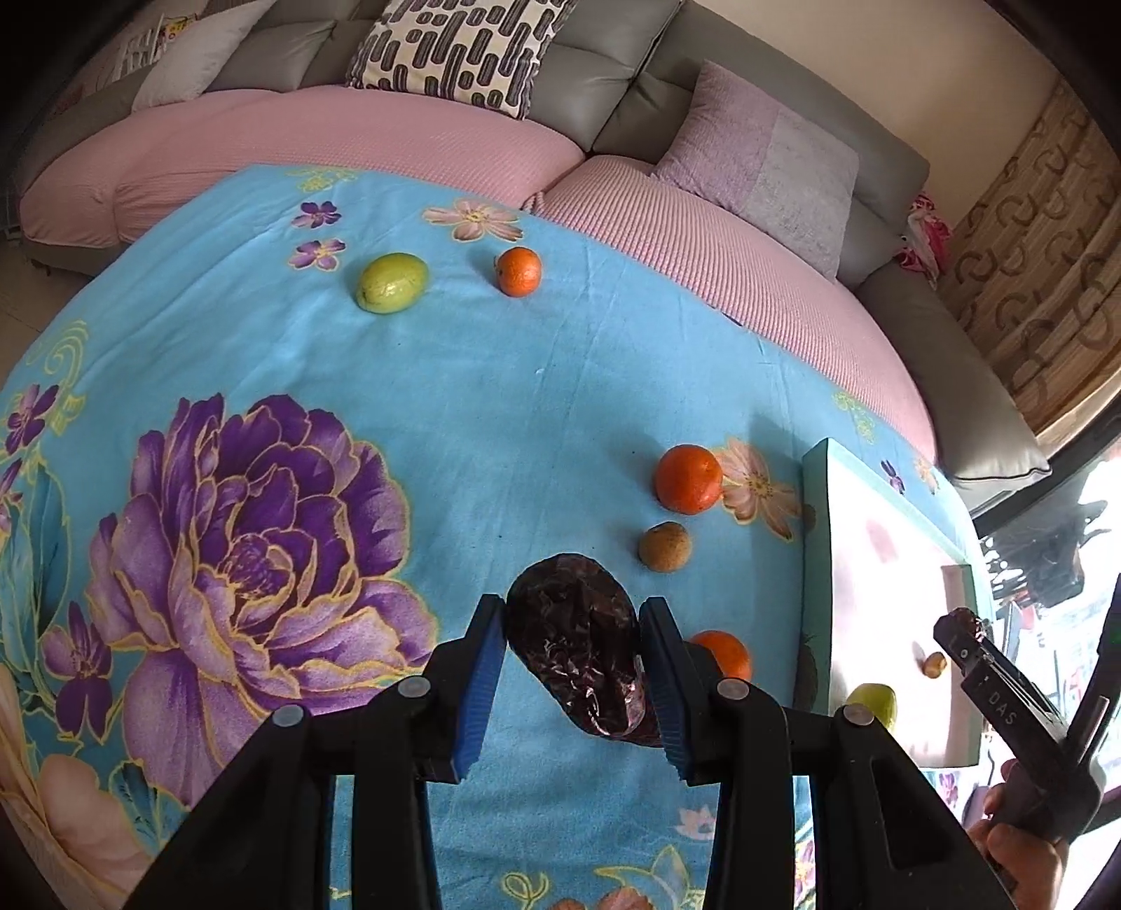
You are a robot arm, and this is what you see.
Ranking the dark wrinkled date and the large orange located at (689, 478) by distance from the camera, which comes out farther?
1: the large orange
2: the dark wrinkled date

1

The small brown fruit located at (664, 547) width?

0.027m

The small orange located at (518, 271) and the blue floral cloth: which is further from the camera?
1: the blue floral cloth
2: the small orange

2

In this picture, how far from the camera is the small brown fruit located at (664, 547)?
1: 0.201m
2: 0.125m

1

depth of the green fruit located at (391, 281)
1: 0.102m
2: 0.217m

2

